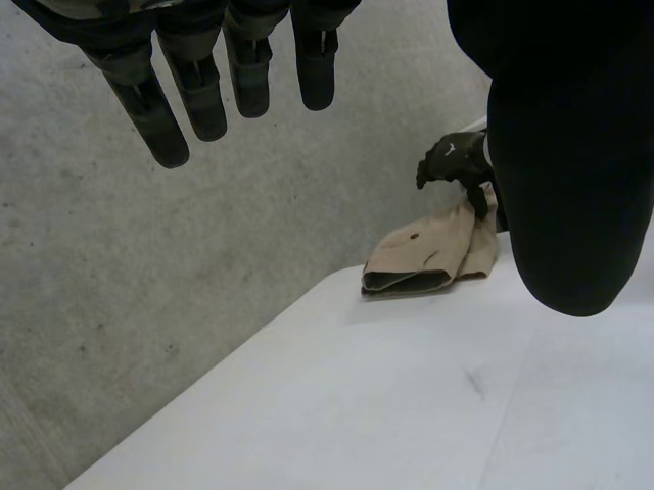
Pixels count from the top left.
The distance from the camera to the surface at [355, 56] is 1.275 metres.
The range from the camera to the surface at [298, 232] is 0.956 metres.
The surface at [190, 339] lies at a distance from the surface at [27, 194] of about 0.337 metres.
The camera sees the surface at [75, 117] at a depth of 0.643 metres.
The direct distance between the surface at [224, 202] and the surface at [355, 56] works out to 0.752 metres.
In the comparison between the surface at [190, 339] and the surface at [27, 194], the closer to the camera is the surface at [27, 194].
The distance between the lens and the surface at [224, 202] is 0.820 metres.
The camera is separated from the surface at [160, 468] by 0.471 metres.
